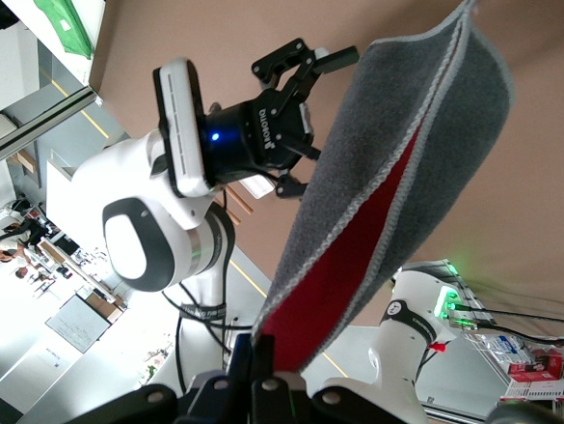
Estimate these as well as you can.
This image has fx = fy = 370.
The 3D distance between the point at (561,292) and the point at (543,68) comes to 18.0 in.
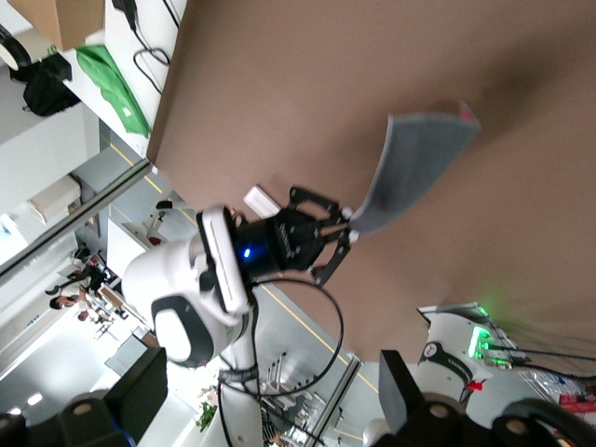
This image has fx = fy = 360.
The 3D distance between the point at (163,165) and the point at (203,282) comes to 38.7 in.
